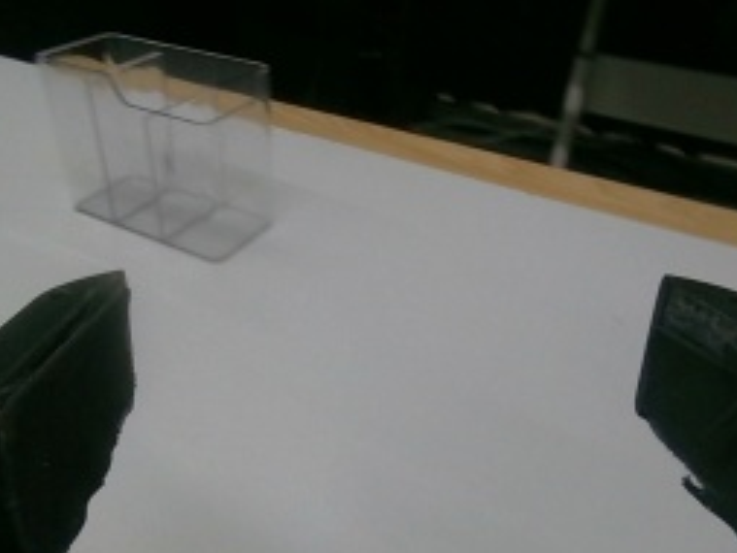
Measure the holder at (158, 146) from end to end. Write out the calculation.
Real span ≈ 12.4 cm
Endpoints: (150, 42), (160, 242)
Apparent span = sqrt((160 - 150)^2 + (242 - 42)^2) = 200 px
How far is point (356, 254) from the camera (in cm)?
37.8
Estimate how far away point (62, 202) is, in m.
0.427
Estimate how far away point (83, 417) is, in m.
0.076
